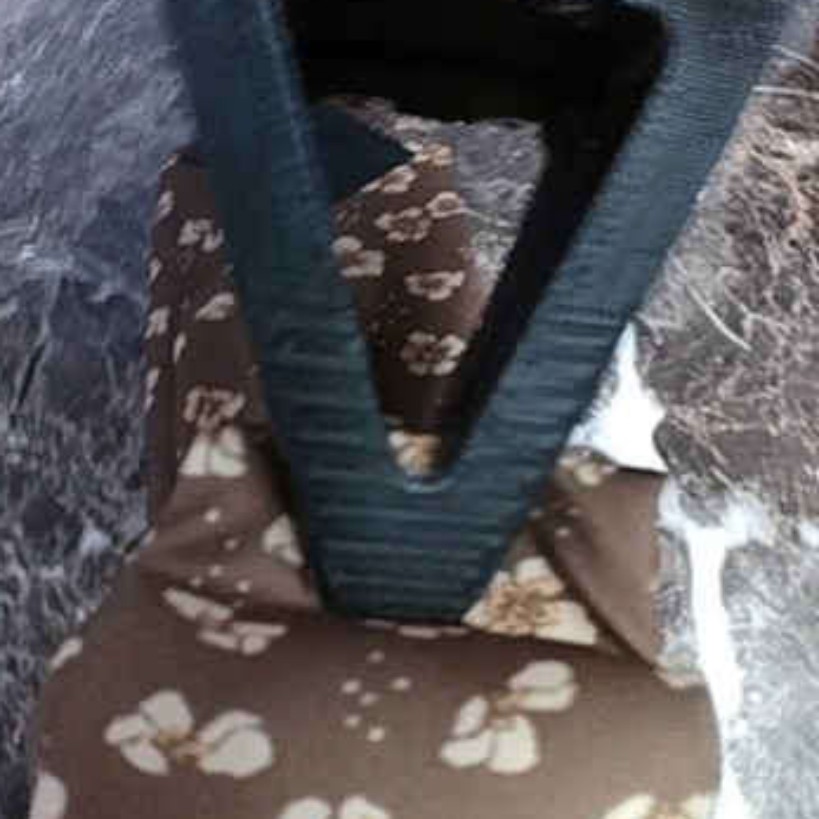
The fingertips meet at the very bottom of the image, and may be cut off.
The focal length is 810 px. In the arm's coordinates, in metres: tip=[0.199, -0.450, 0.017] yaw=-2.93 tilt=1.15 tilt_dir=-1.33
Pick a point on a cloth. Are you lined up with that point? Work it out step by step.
Cloth: at (371, 787)
Going straight down, the gripper lands at: (346, 793)
Offset right in the picture ≈ 0.004 m
Offset up in the picture ≈ -0.007 m
Picture right, in the arm's axes = (cos(yaw), sin(yaw)) = (cos(-2.93), sin(-2.93)) = (-0.978, -0.210)
Picture up, in the arm's axes = (-sin(yaw), cos(yaw)) = (0.210, -0.978)
Move = offset right × picture right + offset up × picture up = 0.004 × (-0.978, -0.210) + (-0.007) × (0.210, -0.978) = (-0.005, 0.006) m
New position = tip + move = (0.199, -0.450) + (-0.005, 0.006) = (0.194, -0.444) m
Length of the move = √((-0.005)² + 0.006²) = 0.008 m
Lined up (within 0.02 m)? 0.008 < 0.02, so yes
